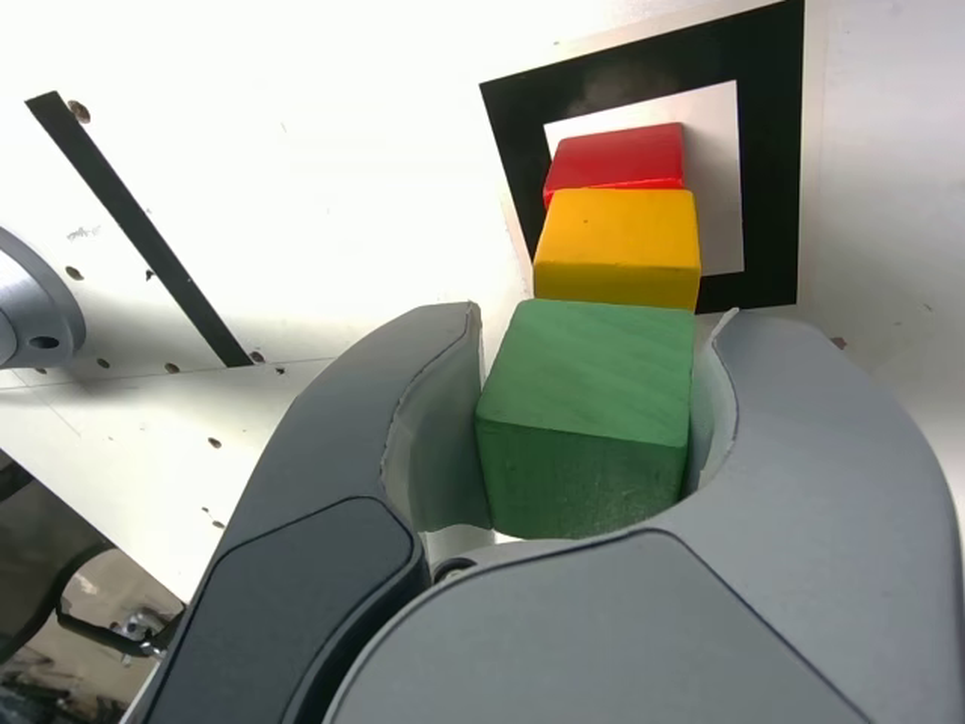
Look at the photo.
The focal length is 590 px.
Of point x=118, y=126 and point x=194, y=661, point x=194, y=661 is higher.
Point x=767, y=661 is 7.0 in above the tabletop.
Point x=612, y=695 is 7.2 in above the tabletop.
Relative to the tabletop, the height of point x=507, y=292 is 0.0 in.
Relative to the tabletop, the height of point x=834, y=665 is 7.0 in.
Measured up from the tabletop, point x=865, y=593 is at 6.7 in.
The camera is 8.0 in above the tabletop.
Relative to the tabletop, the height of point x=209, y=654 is 7.3 in.
